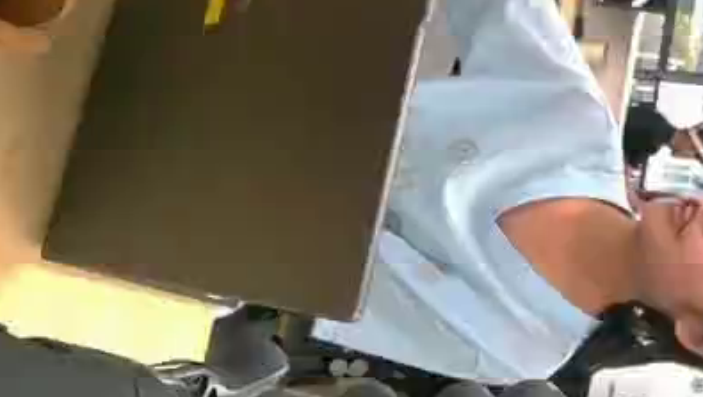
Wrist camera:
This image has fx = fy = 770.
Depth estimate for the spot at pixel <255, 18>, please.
15.9 inches
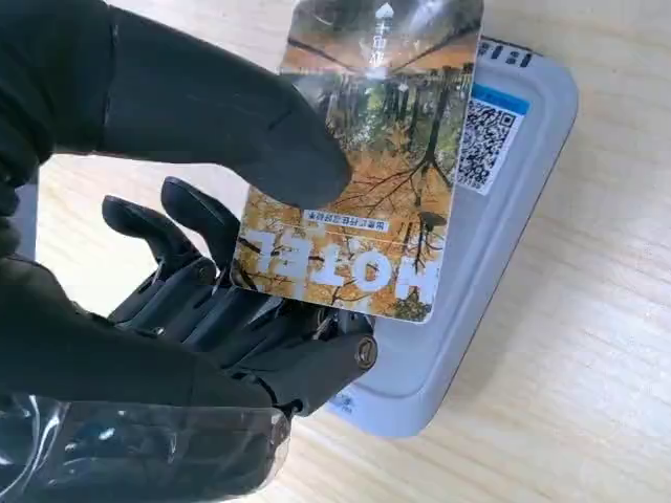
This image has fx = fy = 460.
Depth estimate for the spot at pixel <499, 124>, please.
4.6 inches
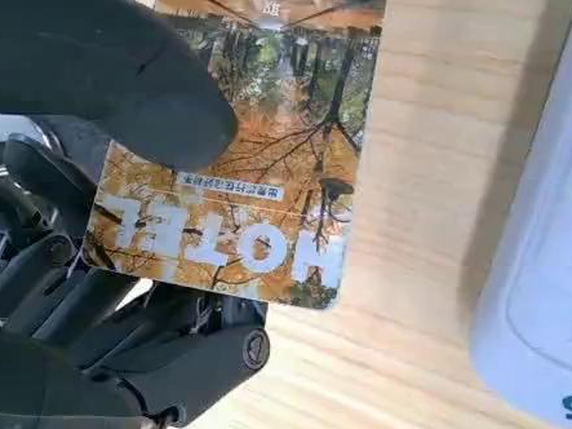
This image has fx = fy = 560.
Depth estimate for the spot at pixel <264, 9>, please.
5.0 inches
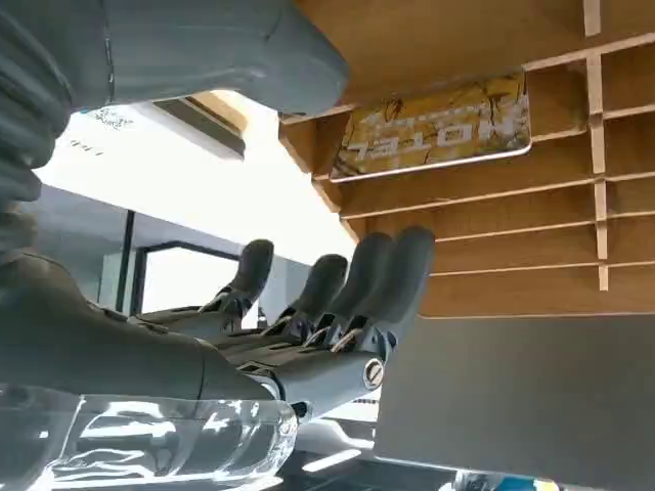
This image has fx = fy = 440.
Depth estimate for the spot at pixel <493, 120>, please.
4.2 inches
